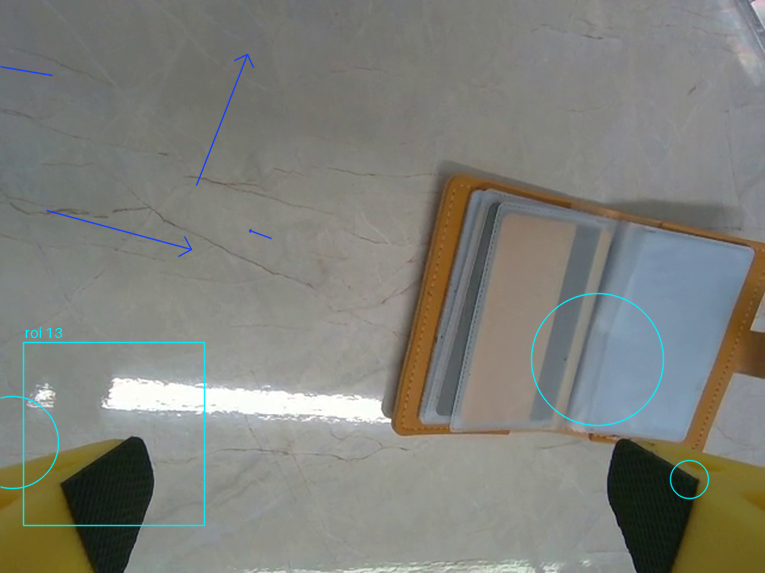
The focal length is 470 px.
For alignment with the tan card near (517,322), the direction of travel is right.
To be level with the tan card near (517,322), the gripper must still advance 0.094m.
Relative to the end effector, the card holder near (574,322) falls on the right.
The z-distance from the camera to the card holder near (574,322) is 0.196m.
